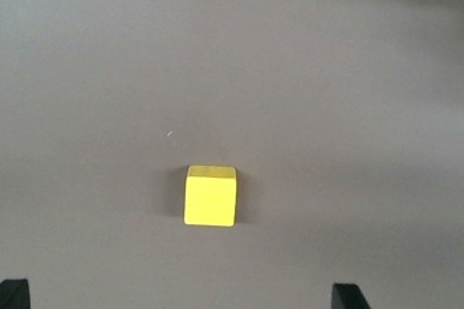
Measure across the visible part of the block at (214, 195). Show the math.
Physical size ≈ 5.0 cm
Endpoints: (184, 194), (236, 197)
Size in the image = √((236 - 184)² + (197 - 194)²) = 52 px
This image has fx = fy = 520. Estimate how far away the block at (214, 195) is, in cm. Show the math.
Depth = focal length · physical size / size in the image = 520 · 5.0 / 52 = 50.0 cm
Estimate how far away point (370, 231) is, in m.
0.55
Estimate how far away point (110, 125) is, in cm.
54.1
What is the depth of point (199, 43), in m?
0.53
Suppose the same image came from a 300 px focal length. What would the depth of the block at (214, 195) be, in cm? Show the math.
Depth = focal length · physical size / size in the image = 300 · 5.0 / 52 = 28.8 cm
